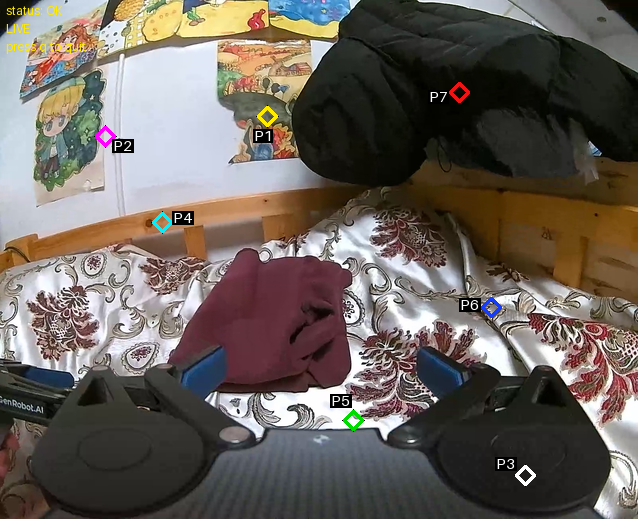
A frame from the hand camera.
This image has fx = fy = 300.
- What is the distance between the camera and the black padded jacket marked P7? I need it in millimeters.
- 337 mm
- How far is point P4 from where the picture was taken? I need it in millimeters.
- 623 mm
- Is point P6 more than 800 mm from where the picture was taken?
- no
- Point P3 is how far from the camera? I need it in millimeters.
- 37 mm
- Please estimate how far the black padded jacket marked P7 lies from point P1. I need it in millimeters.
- 519 mm
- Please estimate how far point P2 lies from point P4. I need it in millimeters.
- 322 mm
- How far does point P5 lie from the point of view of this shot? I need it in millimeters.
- 275 mm
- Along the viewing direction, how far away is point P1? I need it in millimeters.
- 692 mm
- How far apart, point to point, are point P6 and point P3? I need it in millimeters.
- 340 mm
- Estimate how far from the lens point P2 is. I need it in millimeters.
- 564 mm
